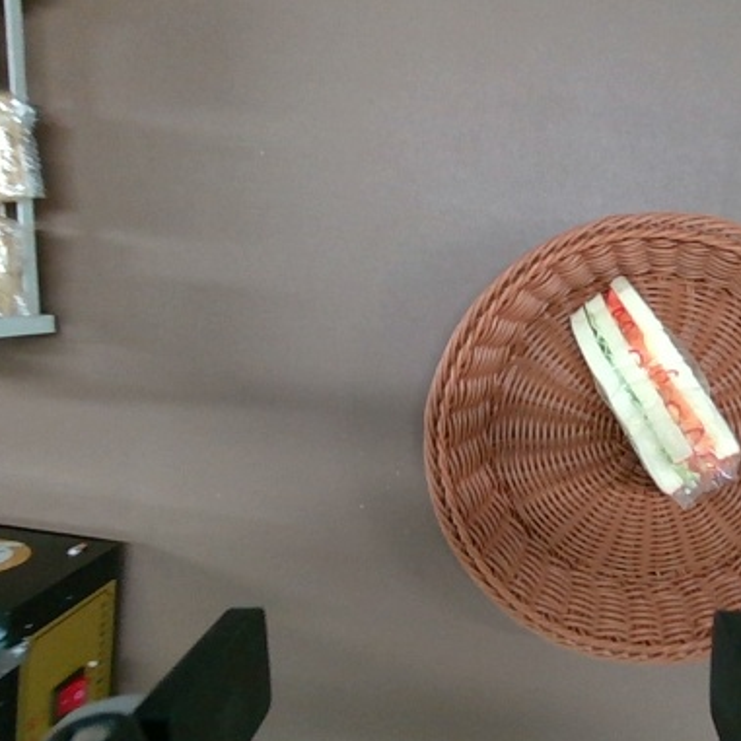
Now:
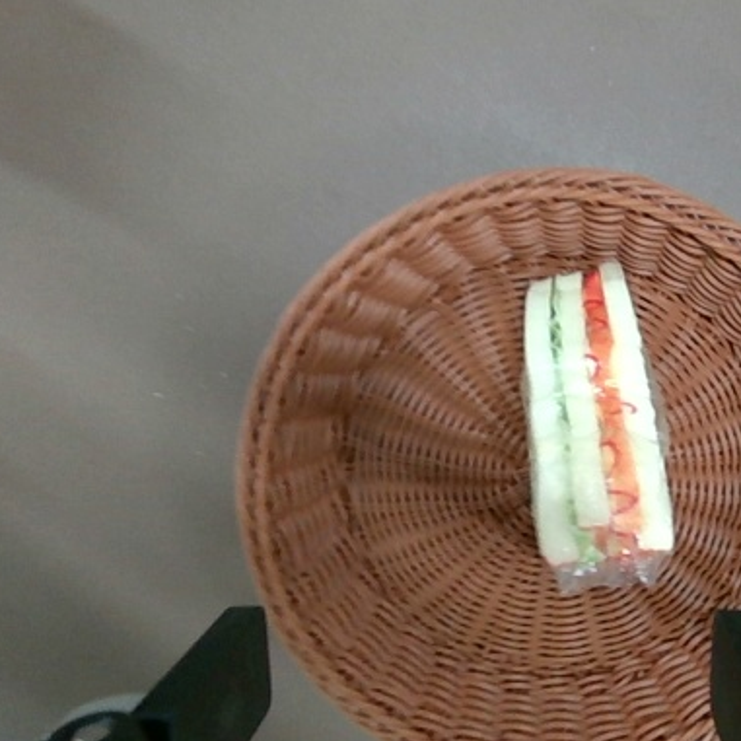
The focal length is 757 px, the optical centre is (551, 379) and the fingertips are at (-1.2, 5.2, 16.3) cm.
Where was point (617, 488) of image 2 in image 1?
[688, 429]
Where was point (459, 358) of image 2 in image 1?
[547, 389]
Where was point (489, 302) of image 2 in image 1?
[548, 341]
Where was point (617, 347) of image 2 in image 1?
[647, 336]
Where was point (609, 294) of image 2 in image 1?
[626, 301]
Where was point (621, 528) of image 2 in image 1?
[701, 452]
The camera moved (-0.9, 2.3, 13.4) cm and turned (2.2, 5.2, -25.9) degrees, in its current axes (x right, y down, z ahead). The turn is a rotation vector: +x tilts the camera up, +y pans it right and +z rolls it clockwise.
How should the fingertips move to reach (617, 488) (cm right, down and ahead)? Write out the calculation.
In image 1: (688, 429)
Lens distortion: small
Without the rotation = (688, 429) rotated by (-2.2, -5.2, 25.9) degrees = (579, 496)
Disparity in x = 579 − 617 = -38 px
Pixels from centre = 579 − 551 = 28 px
Depth = (focal length × move right − pixels from centre × move ahead) ÷ disparity = (757 × (-0.9) − 28 × 13.4) ÷ (-38) = (-681.3 − 375.2) ÷ (-38) = -1056.5 ÷ (-38) = 27.8 cm
Right of the camera = (x − centre x) × depth ÷ focal length = (617 − 551) × 27.8 ÷ 757 = 2.4 cm
Down from the camera = (y − centre y) × depth ÷ focal length = (488 − 379) × 27.8 ÷ 757 = 4.0 cm
Offset = (right, down, depth) − fingertips = (2.4, 4.0, 27.8) − (-1.2, 5.2, 16.3) = (3.6, -1.2, 11.5) cm
Between the fingers? no
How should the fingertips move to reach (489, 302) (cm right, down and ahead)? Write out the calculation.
In image 1: (548, 341)
Lens distortion: small
Without the rotation = (548, 341) rotated by (-2.2, -5.2, 25.9) degrees = (492, 356)
Disparity in y = 356 − 302 = 54 px
Pixels from centre = 356 − 379 = -23 px
Depth = (focal length × move down − pixels from centre × move ahead) ÷ disparity = (757 × 2.3 − (-23) × 13.4) ÷ 54 = (1741.1 − (-308.2)) ÷ 54 = 2049.3 ÷ 54 = 38.0 cm
Right of the camera = (x − centre x) × depth ÷ focal length = (489 − 551) × 38.0 ÷ 757 = -3.1 cm
Down from the camera = (y − centre y) × depth ÷ focal length = (302 − 379) × 38.0 ÷ 757 = -3.9 cm
Offset = (right, down, depth) − fingertips = (-3.1, -3.9, 38.0) − (-1.2, 5.2, 16.3) = (-1.9, -9.1, 21.7) cm
Between the fingers? no
